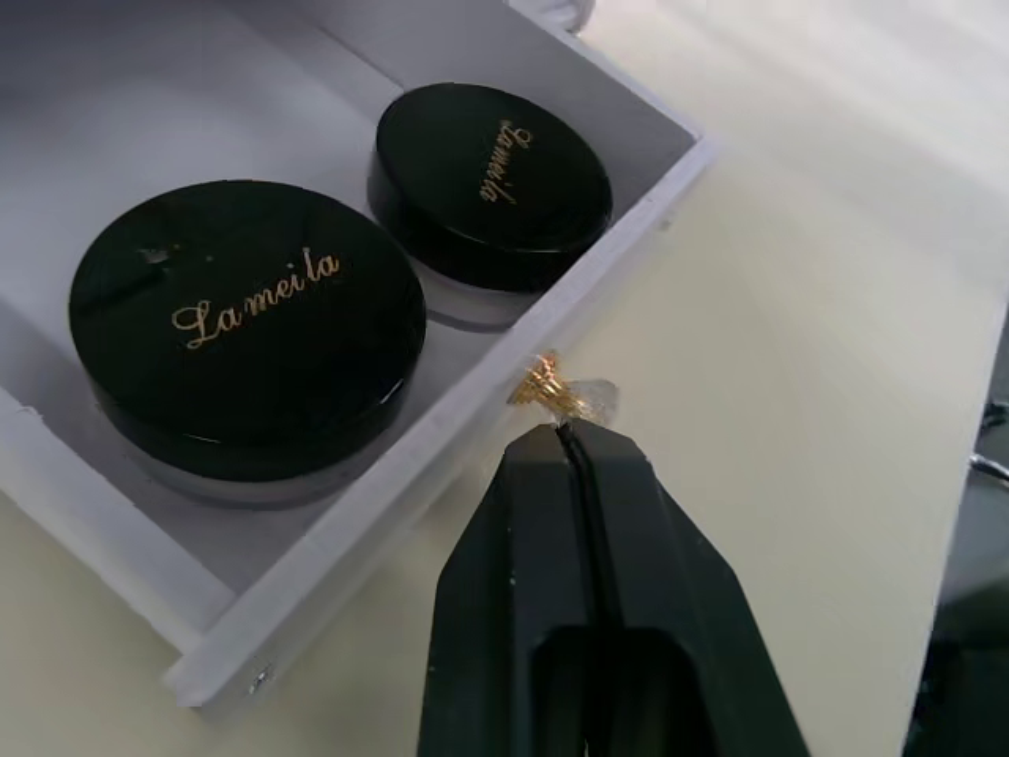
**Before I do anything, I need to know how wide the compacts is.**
2.1in

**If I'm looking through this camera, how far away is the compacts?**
3.7in

